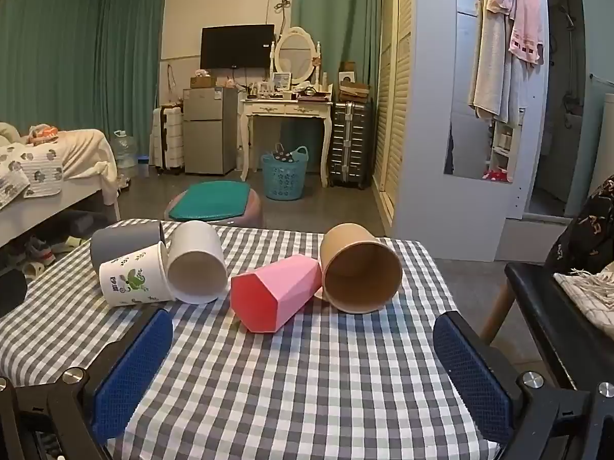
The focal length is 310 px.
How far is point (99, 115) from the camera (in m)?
3.150
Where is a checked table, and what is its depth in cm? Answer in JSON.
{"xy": [305, 397], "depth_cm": 23.1}
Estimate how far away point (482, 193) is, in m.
1.370
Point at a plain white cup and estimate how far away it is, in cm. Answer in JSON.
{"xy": [198, 264], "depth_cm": 33.1}
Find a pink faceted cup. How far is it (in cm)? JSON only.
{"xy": [277, 292], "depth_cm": 28.6}
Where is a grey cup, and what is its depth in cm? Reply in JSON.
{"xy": [121, 241], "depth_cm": 35.0}
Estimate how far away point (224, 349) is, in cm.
27.8
